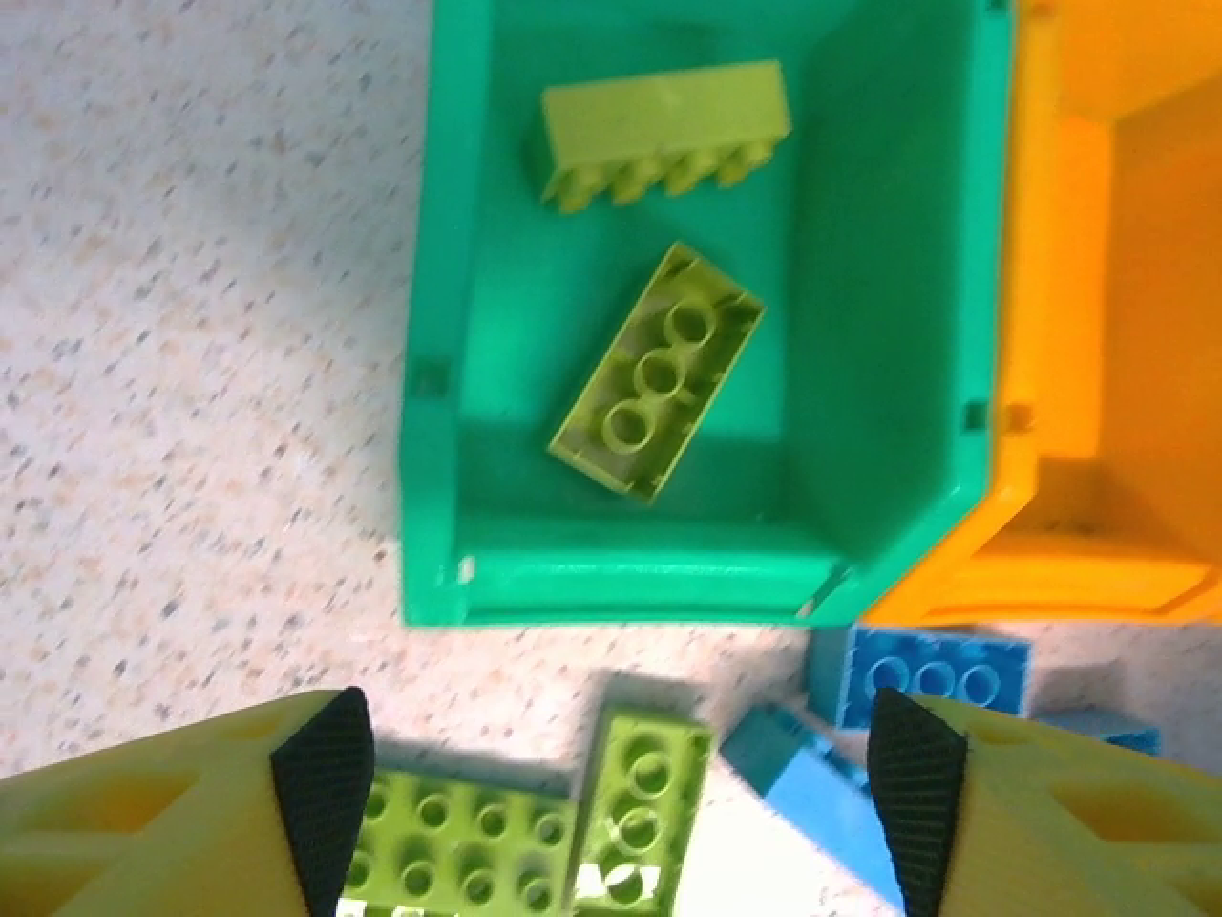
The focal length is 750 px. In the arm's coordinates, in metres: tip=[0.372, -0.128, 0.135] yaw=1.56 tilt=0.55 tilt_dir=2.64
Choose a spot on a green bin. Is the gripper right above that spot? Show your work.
Green bin: pixel (436, 287)
Going straight down, the gripper lands at: (524, 605)
Gap right in the picture ≈ -0.021 m
Gap up in the picture ≈ 0.065 m
Picture right, in the arm's axes = (cos(yaw), sin(yaw)) = (cos(1.56), sin(1.56)) = (0.011, 1.000)
Picture up, in the arm's axes = (-sin(yaw), cos(yaw)) = (-1.000, 0.011)
Move = gap right × picture right + gap up × picture up = -0.021 × (0.011, 1.000) + 0.065 × (-1.000, 0.011) = (-0.065, -0.020) m
Target = tip + move = (0.372, -0.128) + (-0.065, -0.020) = (0.307, -0.148) m
Length of the move = √((-0.065)² + (-0.020)²) = 0.068 m
Lined up (within 0.02 m)? 0.068 ≥ 0.02, so no
